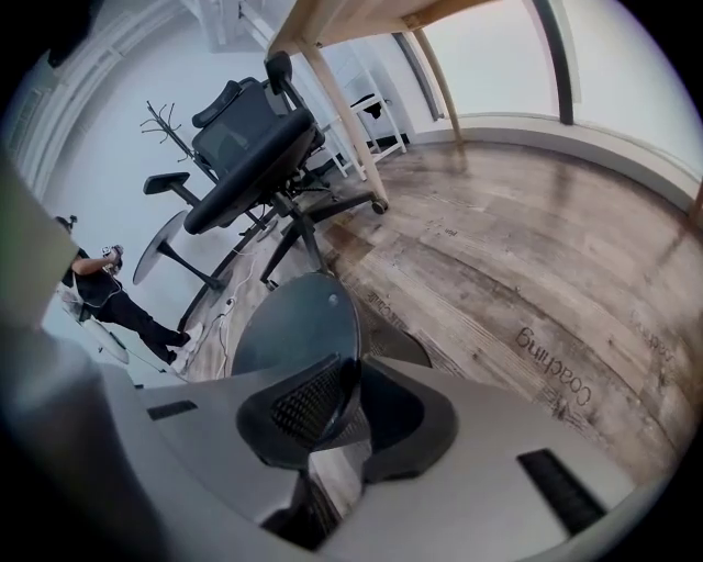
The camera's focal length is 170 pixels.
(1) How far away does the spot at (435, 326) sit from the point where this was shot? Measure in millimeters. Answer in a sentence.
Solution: It's about 332 millimeters away.
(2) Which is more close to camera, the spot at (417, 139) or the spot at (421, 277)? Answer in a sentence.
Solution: The spot at (421, 277) is nearer.
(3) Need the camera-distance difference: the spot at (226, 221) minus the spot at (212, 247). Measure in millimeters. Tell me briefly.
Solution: Looks like -1159 millimeters.
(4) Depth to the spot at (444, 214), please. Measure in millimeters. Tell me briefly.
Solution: Close to 502 millimeters.
